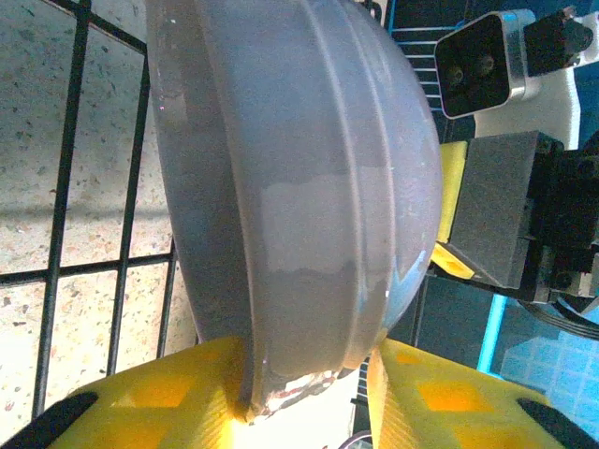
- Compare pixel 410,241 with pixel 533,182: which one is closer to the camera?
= pixel 410,241
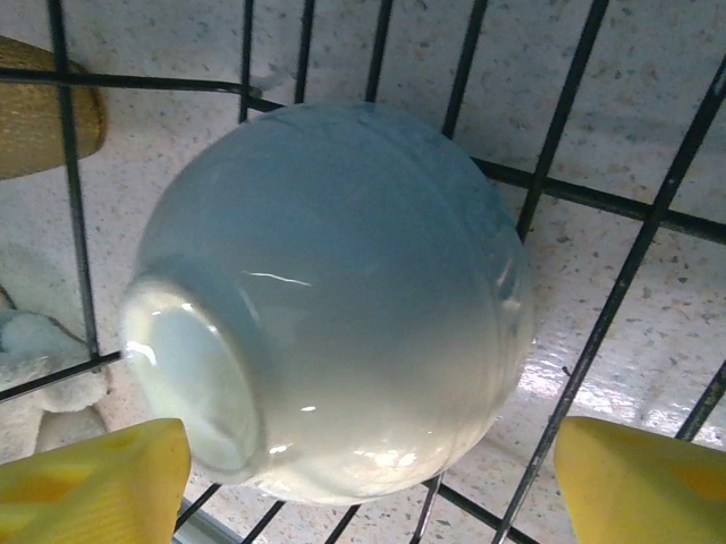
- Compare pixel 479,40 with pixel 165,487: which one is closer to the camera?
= pixel 165,487
